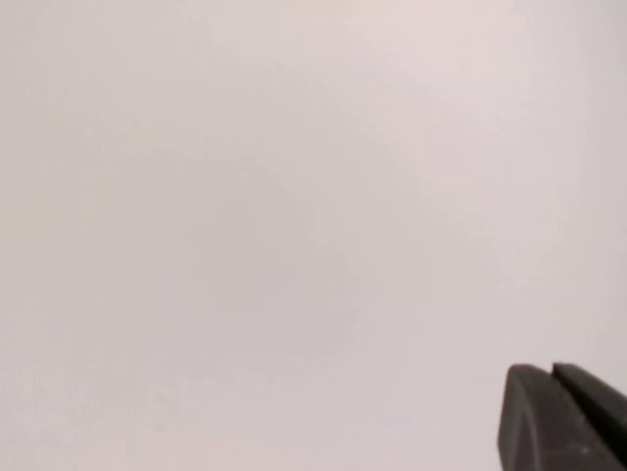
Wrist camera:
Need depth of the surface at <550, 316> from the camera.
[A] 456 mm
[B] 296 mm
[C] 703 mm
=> A
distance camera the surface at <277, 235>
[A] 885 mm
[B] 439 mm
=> B
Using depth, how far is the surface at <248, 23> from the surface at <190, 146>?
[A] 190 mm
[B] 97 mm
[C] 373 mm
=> B
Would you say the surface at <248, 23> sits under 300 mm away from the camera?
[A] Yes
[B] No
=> B
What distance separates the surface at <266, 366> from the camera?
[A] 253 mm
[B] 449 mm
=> B
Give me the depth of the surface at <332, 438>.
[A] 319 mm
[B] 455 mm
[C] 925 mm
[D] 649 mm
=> B
